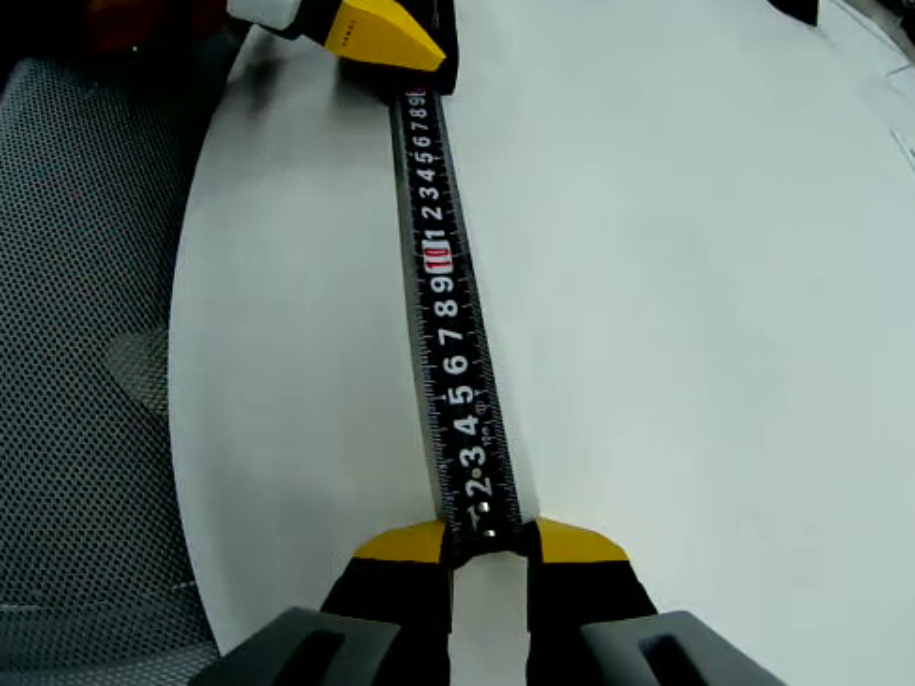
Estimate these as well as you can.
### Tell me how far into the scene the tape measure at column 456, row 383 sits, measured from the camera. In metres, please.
0.119

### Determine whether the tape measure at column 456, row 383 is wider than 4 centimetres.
No

